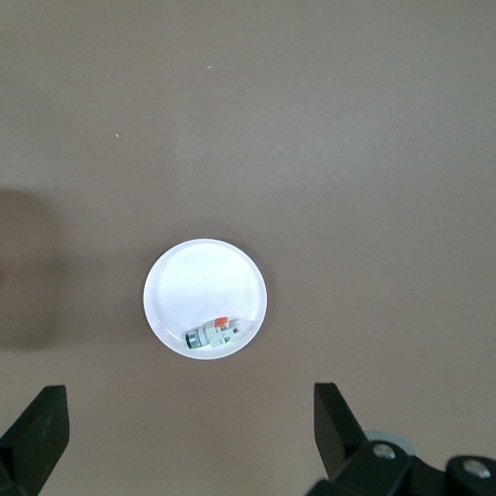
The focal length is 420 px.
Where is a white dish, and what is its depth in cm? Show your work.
Location: (202, 280)
Edge pixels: (144, 299), (266, 299)
Span in the image = 266 - 144 = 122 px
True span ≈ 18.3 cm
Depth = focal length * true span / span in the image = 420 * 18.3 / 122 = 63.0 cm
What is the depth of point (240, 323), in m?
0.631
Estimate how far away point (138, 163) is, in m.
0.624
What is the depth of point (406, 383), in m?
0.645
